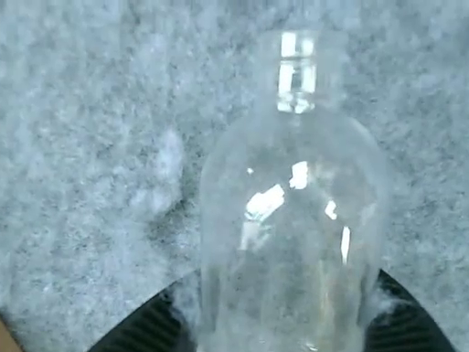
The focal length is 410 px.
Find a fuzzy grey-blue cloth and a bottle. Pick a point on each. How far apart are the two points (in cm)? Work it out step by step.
Fuzzy grey-blue cloth: pixel (90, 105), depth ≈ 10.7 cm
Bottle: pixel (295, 186), depth ≈ 10.7 cm
Difference in the image plane ≈ 5.7 cm
Depth difference = 10.7 - 10.7 = 0.0 cm
Total distance = sqrt(difference in the image plane^2 + depth difference^2) = sqrt(5.7^2 + 0.0^2) = 5.7 cm
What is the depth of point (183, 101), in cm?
10.6
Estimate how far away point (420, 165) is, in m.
0.114
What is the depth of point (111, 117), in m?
0.108
